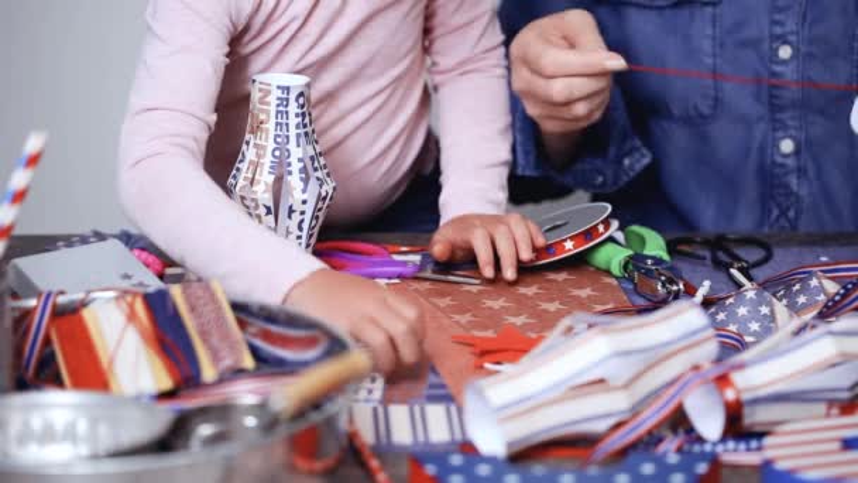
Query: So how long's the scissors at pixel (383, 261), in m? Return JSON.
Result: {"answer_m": 0.14}
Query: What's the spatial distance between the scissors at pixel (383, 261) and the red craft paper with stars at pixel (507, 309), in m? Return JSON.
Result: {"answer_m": 0.13}
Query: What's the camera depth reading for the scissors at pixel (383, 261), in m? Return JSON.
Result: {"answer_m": 1.32}
